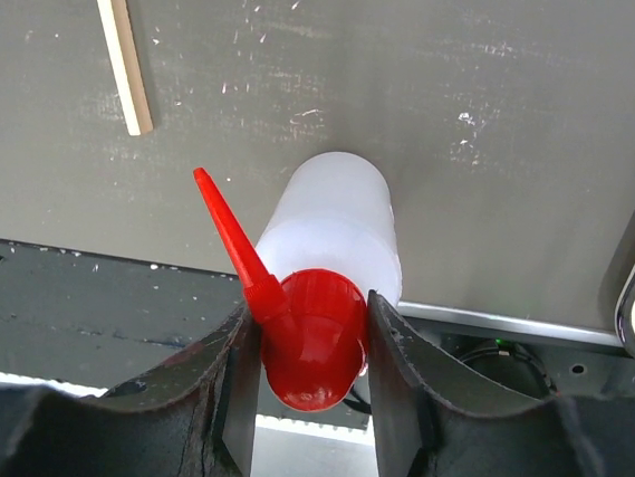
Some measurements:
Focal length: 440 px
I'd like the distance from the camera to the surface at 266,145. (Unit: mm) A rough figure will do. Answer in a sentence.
I'd estimate 245 mm.
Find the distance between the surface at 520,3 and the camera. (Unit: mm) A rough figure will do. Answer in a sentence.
It's 200 mm away.
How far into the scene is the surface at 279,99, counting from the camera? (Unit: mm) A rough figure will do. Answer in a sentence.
That's 234 mm.
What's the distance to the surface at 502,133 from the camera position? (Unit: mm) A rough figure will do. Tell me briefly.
225 mm or so.
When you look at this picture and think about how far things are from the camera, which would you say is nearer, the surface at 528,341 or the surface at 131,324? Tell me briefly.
Closer: the surface at 528,341
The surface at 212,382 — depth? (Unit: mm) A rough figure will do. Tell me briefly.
79 mm or so.
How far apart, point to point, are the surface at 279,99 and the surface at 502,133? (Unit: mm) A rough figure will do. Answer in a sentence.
That's roughly 119 mm.
